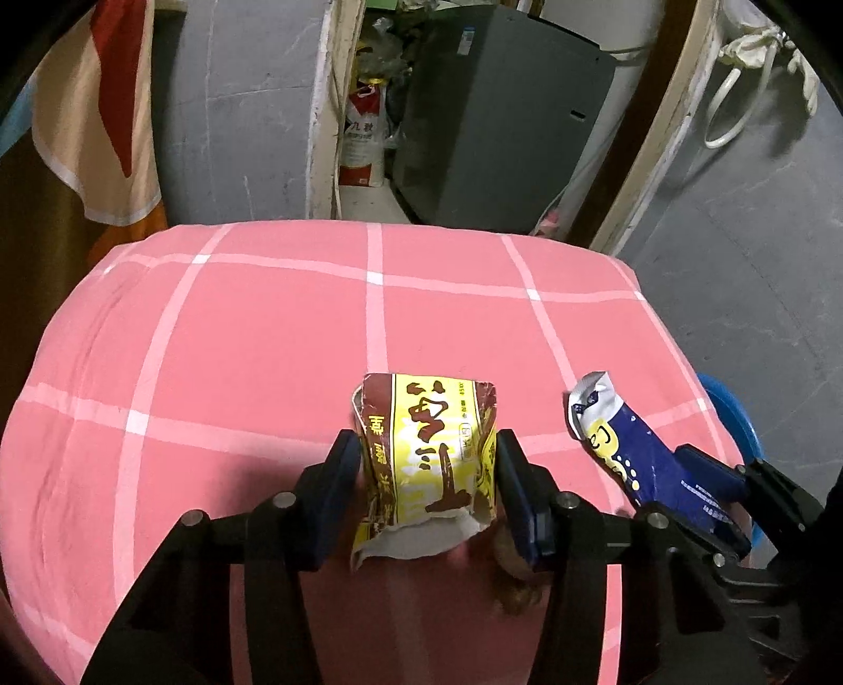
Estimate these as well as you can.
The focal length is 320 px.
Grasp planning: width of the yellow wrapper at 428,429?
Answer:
approximately 0.044m
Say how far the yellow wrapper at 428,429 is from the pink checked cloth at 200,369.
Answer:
approximately 0.098m
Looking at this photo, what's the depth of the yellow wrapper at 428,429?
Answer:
approximately 0.107m
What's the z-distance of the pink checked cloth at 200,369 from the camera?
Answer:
approximately 0.113m
